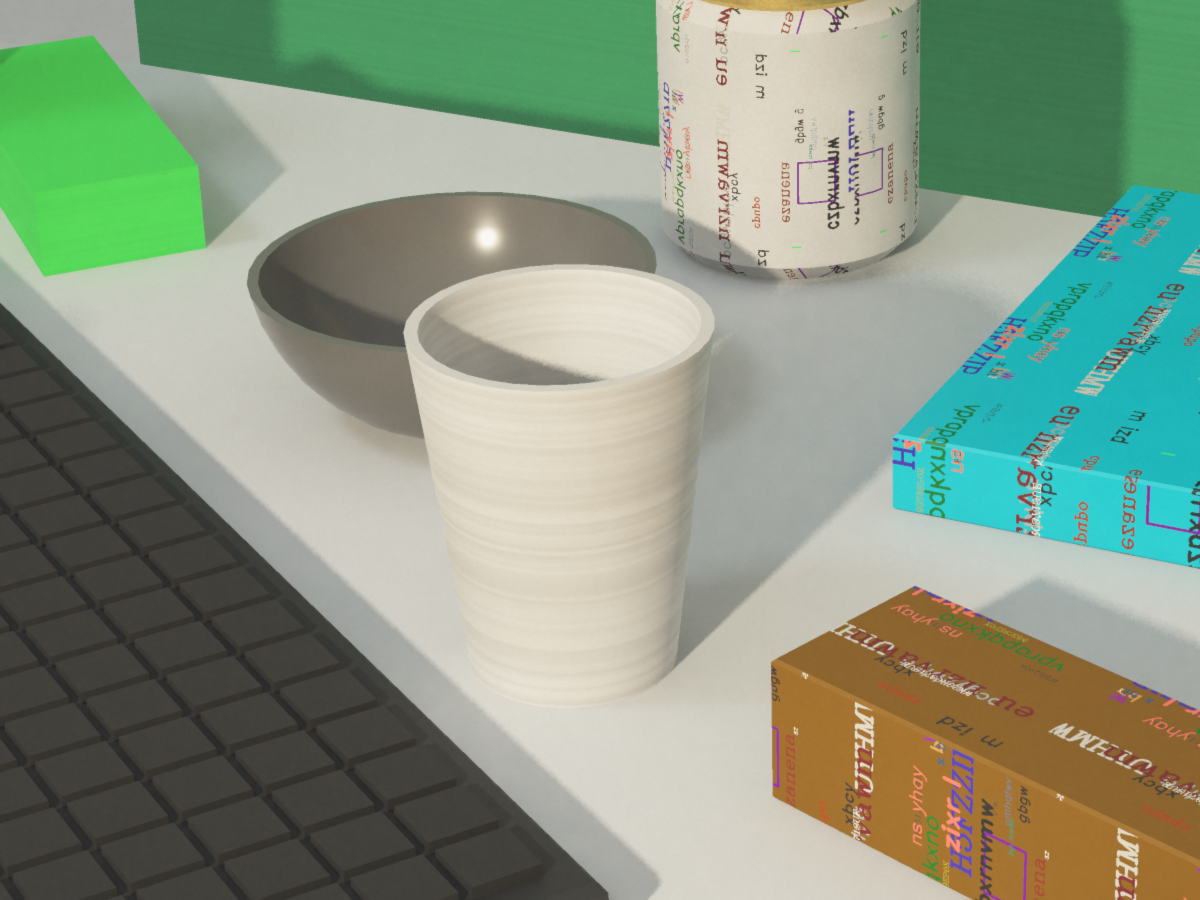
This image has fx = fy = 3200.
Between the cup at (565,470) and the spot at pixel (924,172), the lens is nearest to the cup at (565,470).
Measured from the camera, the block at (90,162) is 38.3 in away.
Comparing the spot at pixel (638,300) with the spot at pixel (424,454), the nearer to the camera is the spot at pixel (638,300).
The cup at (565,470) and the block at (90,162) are 13.0 in apart.
